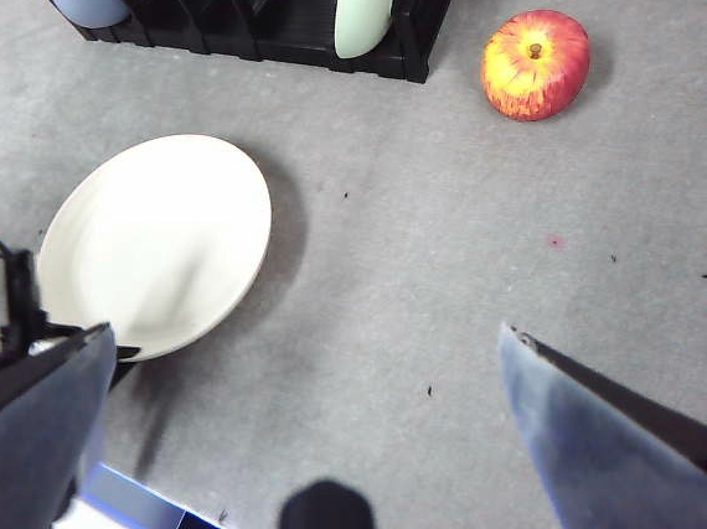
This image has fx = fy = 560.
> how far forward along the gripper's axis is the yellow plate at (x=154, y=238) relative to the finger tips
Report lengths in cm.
33.6 centimeters.
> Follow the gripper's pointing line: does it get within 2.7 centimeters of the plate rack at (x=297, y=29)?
No.
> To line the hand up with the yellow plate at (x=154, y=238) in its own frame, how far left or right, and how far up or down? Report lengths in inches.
Left 5.6 inches, down 4.4 inches.
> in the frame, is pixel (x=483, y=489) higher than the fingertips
No.
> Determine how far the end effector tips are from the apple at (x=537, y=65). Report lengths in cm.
31.0 centimeters.
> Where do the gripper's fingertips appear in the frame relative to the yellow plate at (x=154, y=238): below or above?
Below.
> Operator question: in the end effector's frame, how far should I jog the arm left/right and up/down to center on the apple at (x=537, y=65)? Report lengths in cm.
Right 14.5 centimeters, up 4.0 centimeters.
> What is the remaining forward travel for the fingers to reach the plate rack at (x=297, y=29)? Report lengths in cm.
44.5 centimeters.
